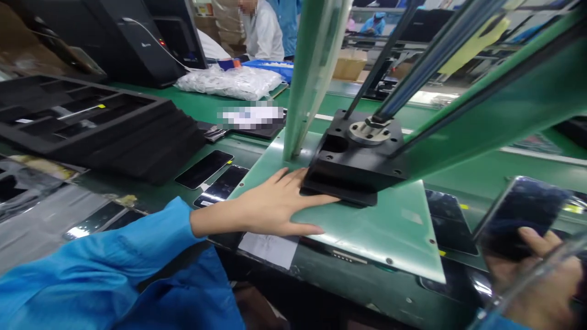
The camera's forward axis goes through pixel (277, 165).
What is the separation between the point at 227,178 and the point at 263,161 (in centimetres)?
15.7

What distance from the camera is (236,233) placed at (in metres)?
0.292

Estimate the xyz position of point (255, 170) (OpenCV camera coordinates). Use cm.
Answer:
(-4.2, 1.3, 26.8)

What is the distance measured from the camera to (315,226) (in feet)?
0.612

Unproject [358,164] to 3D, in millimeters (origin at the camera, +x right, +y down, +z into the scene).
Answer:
(90, -2, 160)

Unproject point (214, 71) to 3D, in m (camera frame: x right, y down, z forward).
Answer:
(-0.349, -0.686, 0.780)

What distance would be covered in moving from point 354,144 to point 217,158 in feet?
1.203

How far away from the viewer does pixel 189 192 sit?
1.163ft

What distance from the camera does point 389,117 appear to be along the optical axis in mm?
153

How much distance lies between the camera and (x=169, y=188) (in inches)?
14.24

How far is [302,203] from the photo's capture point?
19.9cm

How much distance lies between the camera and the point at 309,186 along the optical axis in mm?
216

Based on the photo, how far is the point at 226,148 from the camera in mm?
452

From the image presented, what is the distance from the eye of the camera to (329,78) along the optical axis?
0.174 metres
